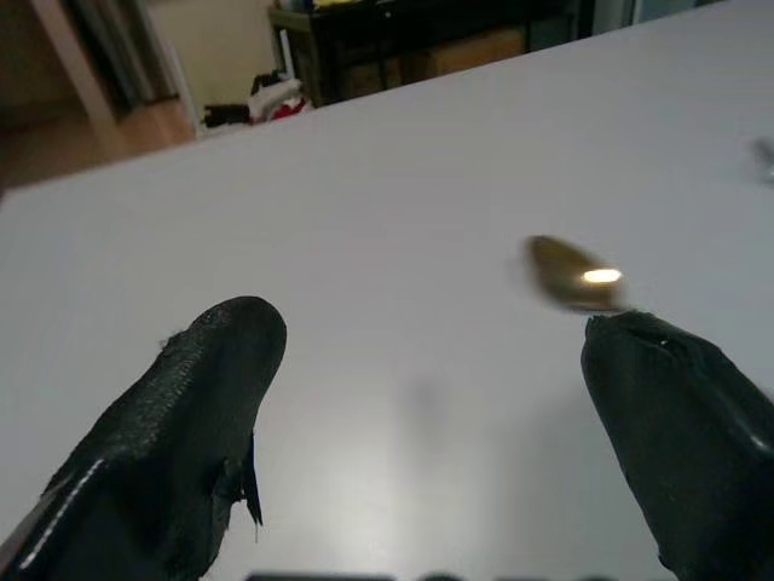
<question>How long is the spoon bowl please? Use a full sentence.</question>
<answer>The span of the spoon bowl along its longest direction is 59 millimeters.</answer>
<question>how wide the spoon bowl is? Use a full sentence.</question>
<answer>The spoon bowl is approximately 29 millimeters in width.</answer>
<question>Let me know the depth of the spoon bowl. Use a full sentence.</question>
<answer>The distance between the lens and the spoon bowl is 239 millimeters.</answer>
